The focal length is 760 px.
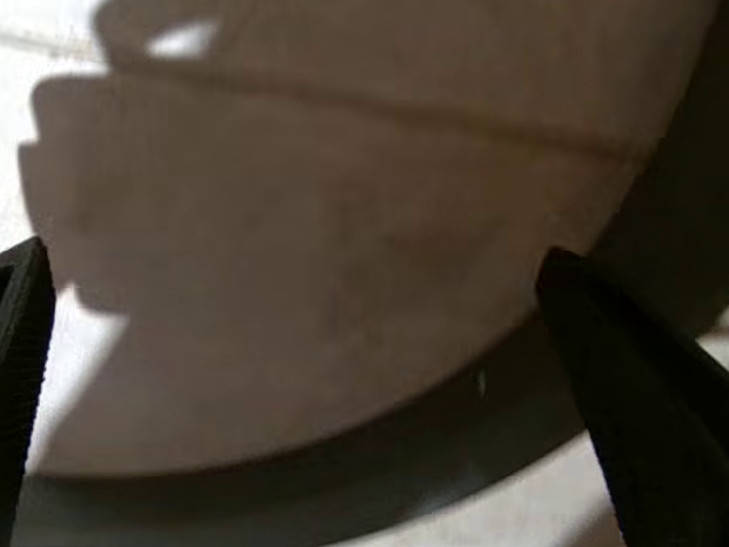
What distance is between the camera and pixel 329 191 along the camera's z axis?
0.145 meters

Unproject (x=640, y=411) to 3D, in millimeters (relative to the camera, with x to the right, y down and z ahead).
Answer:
(33, 17, 99)

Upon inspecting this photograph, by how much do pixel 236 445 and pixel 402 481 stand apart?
4.5cm

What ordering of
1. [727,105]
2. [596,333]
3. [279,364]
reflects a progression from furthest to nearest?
[279,364] → [727,105] → [596,333]

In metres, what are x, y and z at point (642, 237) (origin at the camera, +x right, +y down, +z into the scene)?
(0.053, -0.007, 0.158)

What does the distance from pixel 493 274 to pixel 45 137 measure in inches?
3.63

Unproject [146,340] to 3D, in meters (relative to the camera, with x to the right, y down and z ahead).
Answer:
(-0.050, 0.015, 0.167)

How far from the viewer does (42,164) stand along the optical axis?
134 millimetres

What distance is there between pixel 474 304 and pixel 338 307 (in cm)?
2.9

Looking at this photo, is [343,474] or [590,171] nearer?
[590,171]

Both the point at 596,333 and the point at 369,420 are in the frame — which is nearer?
the point at 596,333

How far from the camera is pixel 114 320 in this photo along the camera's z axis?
0.532ft

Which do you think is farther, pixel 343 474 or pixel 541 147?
pixel 343 474

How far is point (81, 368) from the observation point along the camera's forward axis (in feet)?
0.563

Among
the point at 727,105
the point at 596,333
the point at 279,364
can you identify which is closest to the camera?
the point at 596,333

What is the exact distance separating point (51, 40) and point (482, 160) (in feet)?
0.256

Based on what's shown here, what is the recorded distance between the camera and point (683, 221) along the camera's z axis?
15.6cm

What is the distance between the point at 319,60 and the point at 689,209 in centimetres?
7.7

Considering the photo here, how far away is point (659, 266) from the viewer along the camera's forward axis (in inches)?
6.38

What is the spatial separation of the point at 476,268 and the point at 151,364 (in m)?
0.076

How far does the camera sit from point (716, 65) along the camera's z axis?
0.448ft

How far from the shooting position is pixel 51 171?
0.446 feet

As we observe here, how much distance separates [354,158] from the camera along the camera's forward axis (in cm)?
14.1
